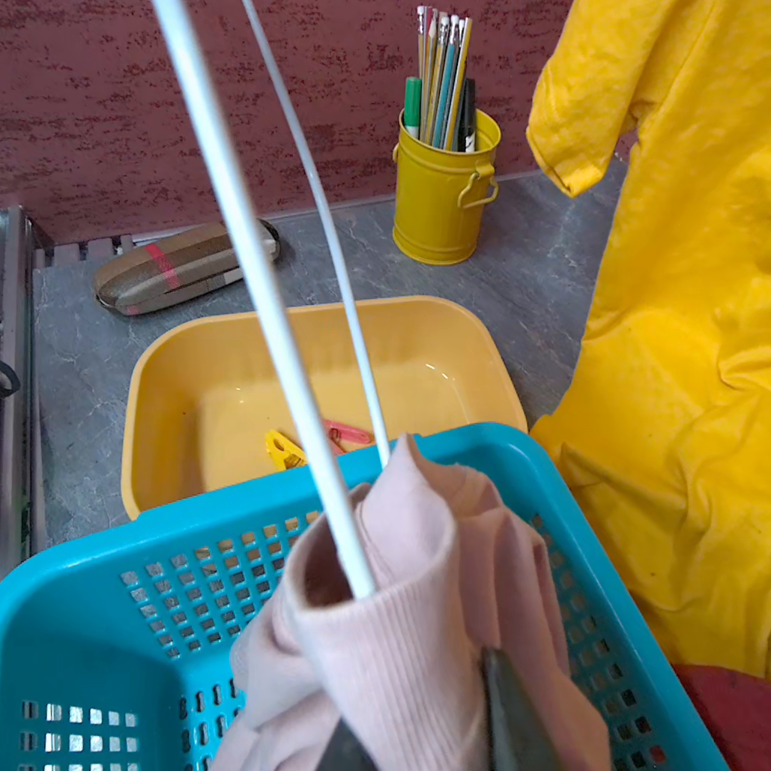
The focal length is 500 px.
Would tapping the yellow tray at (221,347) from the left move it closer to the middle of the image?
yes

If a hook dragged the yellow tray at (221,347) horizontally until it lined up with the picture's centre, would it move right or left?
right

